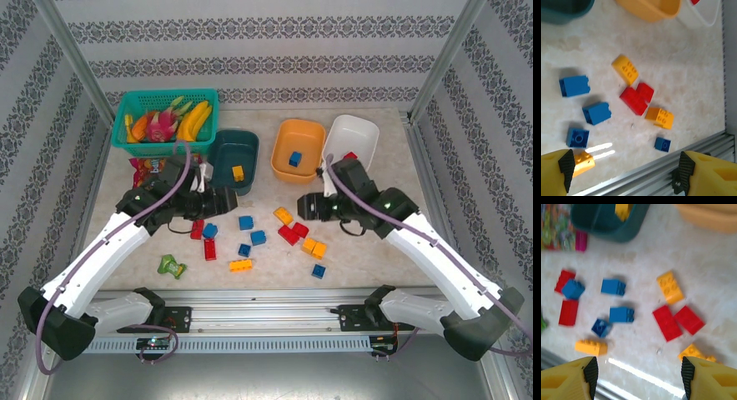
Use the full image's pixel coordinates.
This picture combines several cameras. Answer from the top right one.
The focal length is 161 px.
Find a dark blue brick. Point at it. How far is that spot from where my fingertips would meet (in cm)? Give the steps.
Where the fingertips would meet: at (627, 157), depth ≈ 9.4 cm
Dark blue brick: at (578, 137), depth ≈ 28.0 cm
Forward = object depth − fingertip depth = 28.0 − 9.4 = 18.6 cm
Right of the fingertips ≈ -8.4 cm
Down from the fingertips ≈ 3.2 cm
Total distance = √(forward² + right² + down²) = √(18.6² + (-8.4)² + 3.2²) = 20.7 cm
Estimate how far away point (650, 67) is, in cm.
40.0
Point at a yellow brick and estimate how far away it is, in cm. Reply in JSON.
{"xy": [584, 162], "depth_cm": 27.3}
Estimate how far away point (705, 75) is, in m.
0.549
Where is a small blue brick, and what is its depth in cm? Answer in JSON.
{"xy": [662, 143], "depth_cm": 40.4}
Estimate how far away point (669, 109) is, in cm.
44.4
